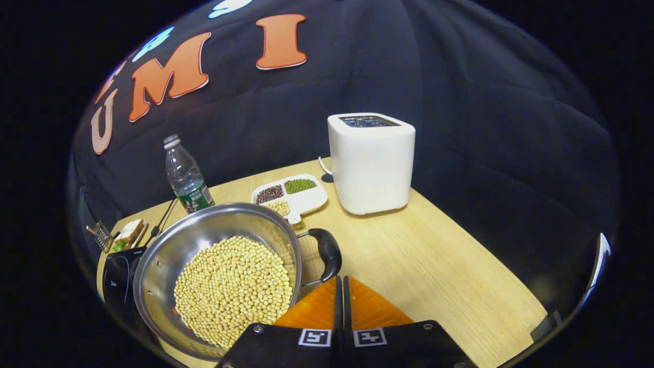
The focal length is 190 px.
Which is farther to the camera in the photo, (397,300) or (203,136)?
(203,136)

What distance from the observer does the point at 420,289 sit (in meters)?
0.161

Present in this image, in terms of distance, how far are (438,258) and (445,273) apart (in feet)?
0.096

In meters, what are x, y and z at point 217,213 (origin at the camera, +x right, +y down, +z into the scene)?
(-0.165, 0.047, 0.244)

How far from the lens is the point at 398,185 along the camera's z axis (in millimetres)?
264

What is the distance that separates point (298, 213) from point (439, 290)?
24.9cm

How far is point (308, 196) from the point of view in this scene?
0.356 metres

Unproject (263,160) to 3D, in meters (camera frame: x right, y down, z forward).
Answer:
(-0.211, -0.093, 0.598)

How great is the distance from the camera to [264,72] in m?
0.464

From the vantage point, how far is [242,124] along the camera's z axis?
1.719 ft

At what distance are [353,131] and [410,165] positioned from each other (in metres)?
0.099

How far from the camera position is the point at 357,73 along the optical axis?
20.84 inches

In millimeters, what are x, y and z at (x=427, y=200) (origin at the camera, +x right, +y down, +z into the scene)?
(187, 33, 312)

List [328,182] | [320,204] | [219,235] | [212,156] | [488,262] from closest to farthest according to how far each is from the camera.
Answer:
[488,262] < [219,235] < [320,204] < [328,182] < [212,156]

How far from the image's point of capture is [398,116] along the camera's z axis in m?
0.608

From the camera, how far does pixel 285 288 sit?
0.167 m

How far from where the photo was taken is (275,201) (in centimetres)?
35.5

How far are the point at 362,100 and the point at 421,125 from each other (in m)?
0.250

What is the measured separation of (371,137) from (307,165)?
32.8 centimetres

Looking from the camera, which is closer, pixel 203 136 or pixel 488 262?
pixel 488 262

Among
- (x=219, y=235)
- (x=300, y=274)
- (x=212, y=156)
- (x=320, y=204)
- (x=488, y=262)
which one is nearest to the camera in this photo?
(x=300, y=274)

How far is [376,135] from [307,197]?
19.0cm

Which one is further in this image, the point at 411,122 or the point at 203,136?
the point at 411,122
